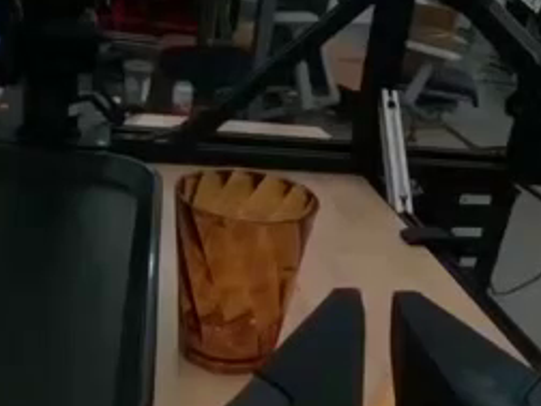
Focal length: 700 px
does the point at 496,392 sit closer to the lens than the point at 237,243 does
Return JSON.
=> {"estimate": true}
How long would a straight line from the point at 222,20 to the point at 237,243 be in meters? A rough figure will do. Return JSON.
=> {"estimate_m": 2.7}
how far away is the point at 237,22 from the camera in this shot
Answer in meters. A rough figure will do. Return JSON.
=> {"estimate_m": 3.0}
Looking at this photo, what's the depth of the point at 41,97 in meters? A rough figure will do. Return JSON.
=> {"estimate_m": 0.7}
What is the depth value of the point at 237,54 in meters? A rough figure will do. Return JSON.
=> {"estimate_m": 2.4}
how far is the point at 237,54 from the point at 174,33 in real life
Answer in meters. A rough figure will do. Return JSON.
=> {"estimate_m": 0.9}
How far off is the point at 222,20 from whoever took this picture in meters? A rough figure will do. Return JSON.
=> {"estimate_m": 3.0}
